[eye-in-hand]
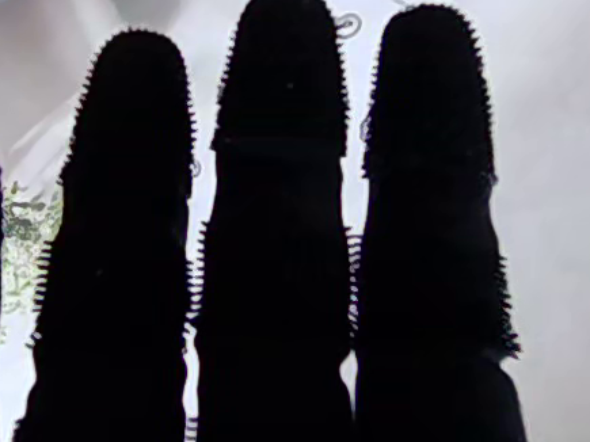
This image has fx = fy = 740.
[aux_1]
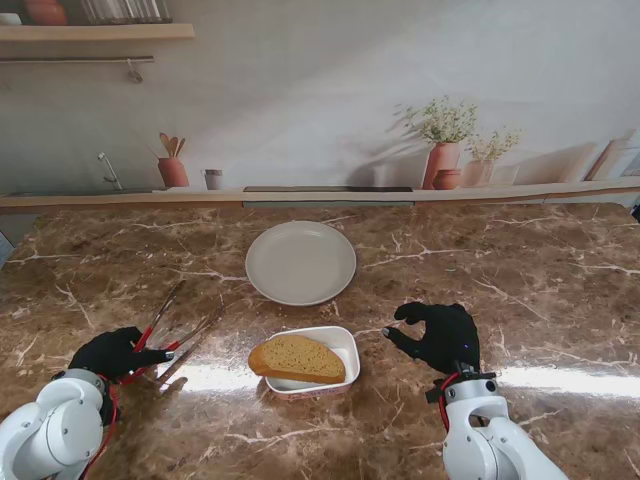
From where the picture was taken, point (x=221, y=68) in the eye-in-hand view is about sixty-five centimetres away.
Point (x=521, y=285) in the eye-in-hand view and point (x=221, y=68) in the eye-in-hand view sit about thirty-four centimetres from each other.
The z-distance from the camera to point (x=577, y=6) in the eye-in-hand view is sixty-nine centimetres.
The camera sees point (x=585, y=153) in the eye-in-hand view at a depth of seventy-one centimetres.
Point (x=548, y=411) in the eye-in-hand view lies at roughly seventy-two centimetres from the camera.
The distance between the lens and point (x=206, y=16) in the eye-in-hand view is sixty-three centimetres.
